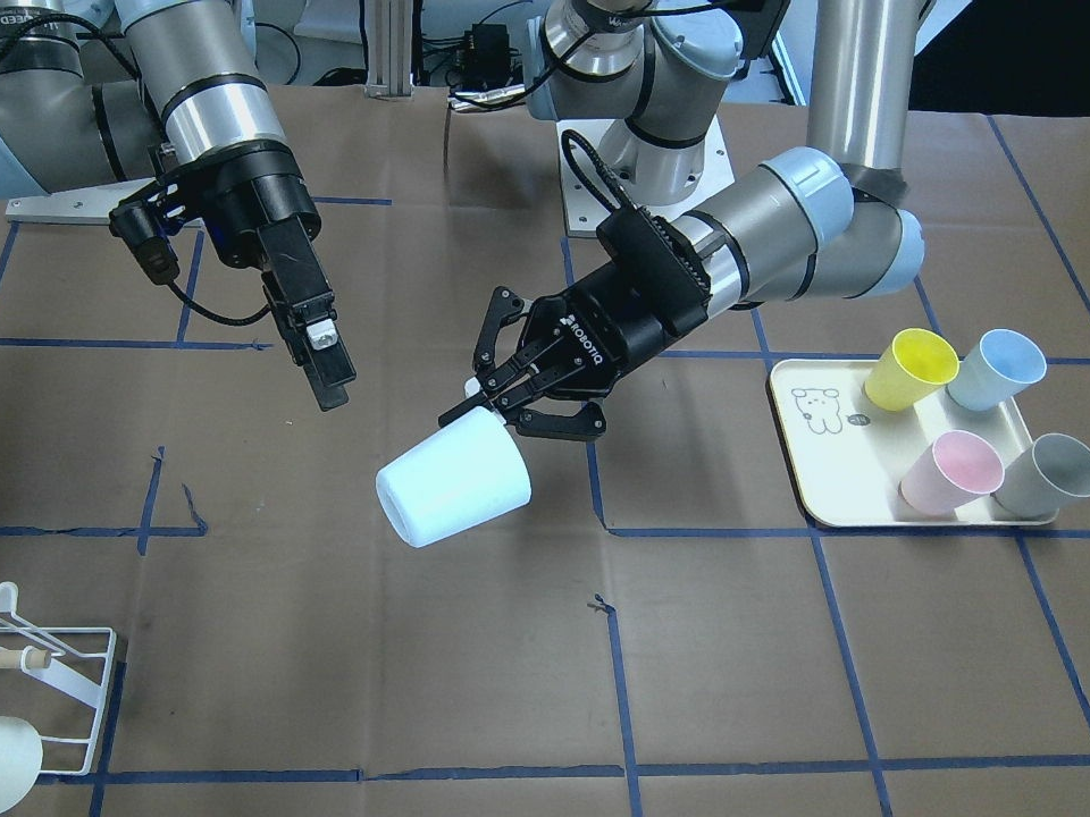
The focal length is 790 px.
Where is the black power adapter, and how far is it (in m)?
(491, 59), 2.218 m
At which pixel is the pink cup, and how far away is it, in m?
(961, 468), 0.880 m
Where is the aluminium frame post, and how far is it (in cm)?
(390, 23), 109.3 cm
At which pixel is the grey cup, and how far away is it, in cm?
(1055, 472), 88.2 cm
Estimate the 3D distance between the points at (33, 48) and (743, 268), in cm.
54.3
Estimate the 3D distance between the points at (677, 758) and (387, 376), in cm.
51.4
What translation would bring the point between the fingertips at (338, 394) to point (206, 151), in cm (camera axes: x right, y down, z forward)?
-8.4, -15.9, -2.2
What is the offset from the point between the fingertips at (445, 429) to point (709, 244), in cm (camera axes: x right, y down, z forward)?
17.5, -12.3, -2.2
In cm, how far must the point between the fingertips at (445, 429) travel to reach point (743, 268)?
23.3
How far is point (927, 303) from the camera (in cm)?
104.6
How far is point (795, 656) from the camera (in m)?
0.805
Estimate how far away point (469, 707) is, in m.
0.768
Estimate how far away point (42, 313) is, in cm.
97.7
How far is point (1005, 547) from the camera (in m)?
0.875
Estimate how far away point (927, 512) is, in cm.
88.2
